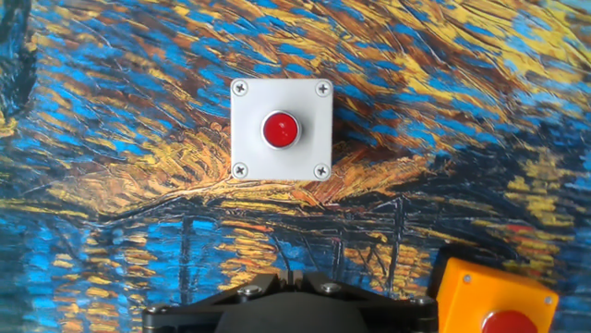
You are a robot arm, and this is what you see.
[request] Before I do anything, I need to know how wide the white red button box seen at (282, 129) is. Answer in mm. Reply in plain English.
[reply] 73 mm
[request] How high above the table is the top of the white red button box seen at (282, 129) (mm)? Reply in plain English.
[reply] Its top is 94 mm up.
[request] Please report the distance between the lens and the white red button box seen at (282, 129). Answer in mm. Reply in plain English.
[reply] Somewhere near 290 mm.
